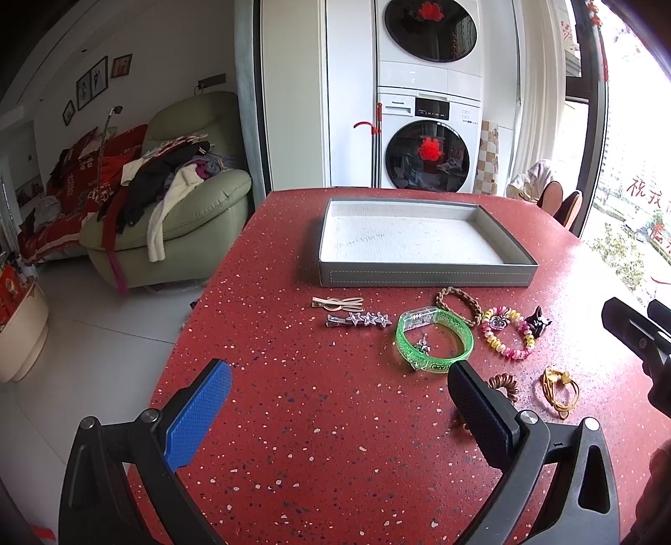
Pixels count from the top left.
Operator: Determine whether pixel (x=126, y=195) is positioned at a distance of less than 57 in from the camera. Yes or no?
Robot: Yes
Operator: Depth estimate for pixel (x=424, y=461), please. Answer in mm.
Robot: Around 144 mm.
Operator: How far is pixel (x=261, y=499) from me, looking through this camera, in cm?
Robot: Maybe 12.5 cm.
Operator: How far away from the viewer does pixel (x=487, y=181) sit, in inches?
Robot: Roughly 51.9 in from the viewpoint.
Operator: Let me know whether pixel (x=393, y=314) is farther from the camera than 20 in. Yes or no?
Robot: No
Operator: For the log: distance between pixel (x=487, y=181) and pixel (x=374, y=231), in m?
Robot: About 1.387 m.
